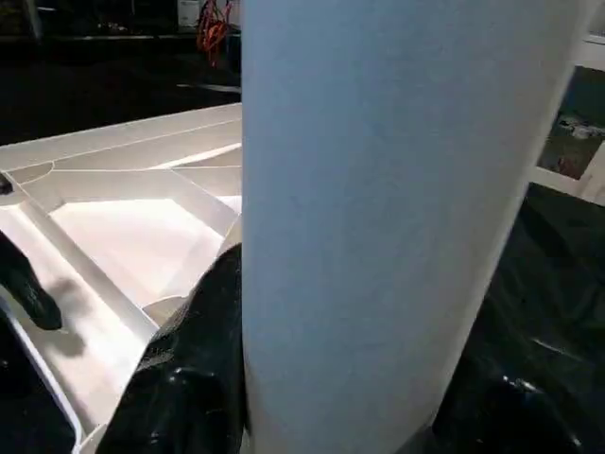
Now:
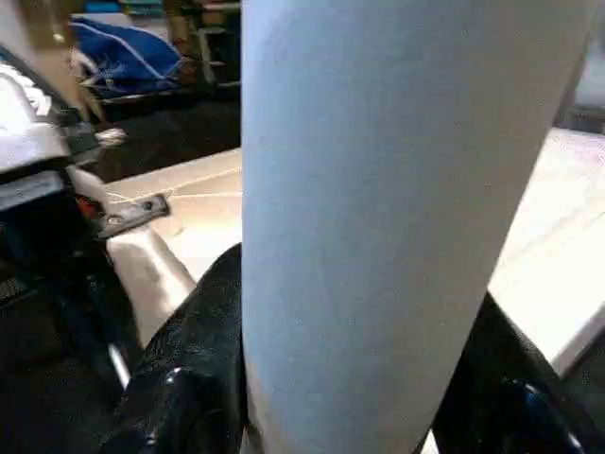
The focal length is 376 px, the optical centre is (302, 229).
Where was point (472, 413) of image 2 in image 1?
on the gripper
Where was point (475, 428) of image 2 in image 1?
on the gripper
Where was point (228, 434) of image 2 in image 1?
on the gripper
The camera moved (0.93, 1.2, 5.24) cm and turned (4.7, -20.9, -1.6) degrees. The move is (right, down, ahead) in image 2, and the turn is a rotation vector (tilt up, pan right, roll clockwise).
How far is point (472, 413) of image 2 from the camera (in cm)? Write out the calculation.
Match in image 1: it moves with the camera, so can't triangulate
Depth ~ 6.5 cm
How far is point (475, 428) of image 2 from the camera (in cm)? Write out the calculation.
Match in image 1: it moves with the camera, so can't triangulate
Depth ~ 6.5 cm
